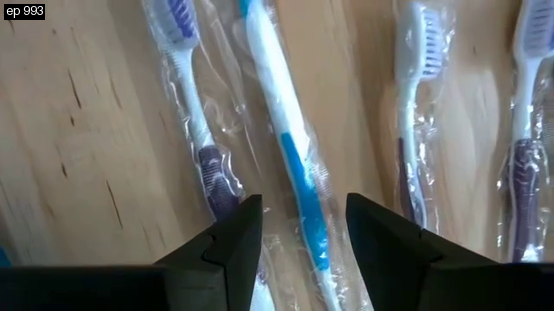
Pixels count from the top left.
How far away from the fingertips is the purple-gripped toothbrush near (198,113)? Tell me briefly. Distance from the claw tips to the purple-gripped toothbrush near (198,113) is estimated at 5.6 centimetres.
